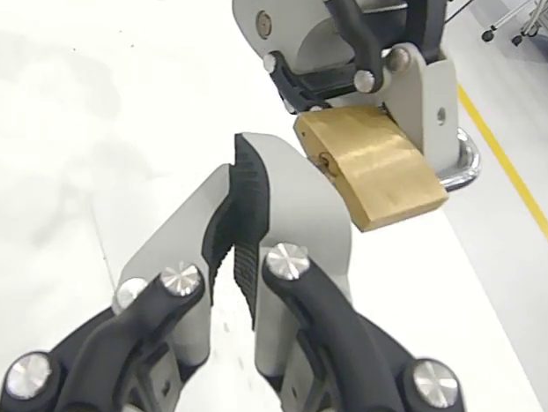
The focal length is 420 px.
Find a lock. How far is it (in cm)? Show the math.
Position in the image: (375, 168)
Endpoints: (332, 108), (408, 218)
Size in the image = √((408 - 332)² + (218 - 108)²) = 134 px
Real size ≈ 4.7 cm
Depth = focal length × real size / size in the image = 420 × 4.7 / 134 = 14.7 cm
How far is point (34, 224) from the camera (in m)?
0.341
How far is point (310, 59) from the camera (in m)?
0.174
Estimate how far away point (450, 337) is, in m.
0.420
